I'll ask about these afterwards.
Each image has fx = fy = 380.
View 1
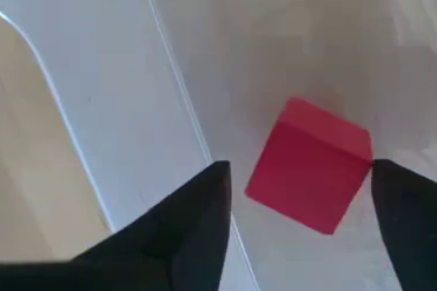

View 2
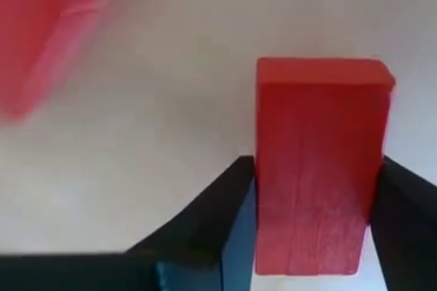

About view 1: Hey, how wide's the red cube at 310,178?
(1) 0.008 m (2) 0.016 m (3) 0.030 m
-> 3
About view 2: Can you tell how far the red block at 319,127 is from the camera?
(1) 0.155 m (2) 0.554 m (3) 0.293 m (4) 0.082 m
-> 4
